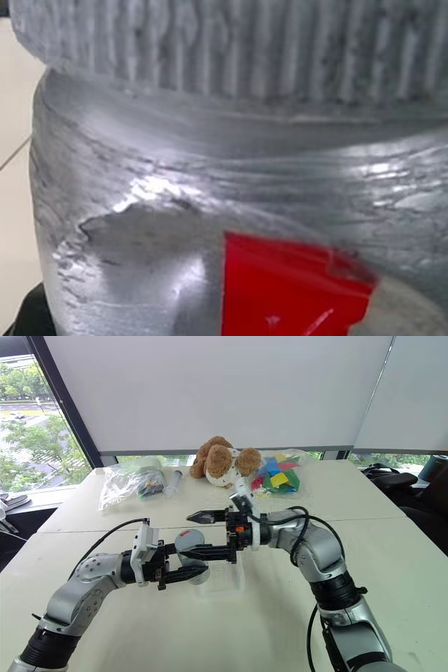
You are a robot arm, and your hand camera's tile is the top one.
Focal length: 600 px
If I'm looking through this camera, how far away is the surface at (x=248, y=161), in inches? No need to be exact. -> 2in.
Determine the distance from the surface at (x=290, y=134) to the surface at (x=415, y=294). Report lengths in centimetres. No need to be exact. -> 2cm.
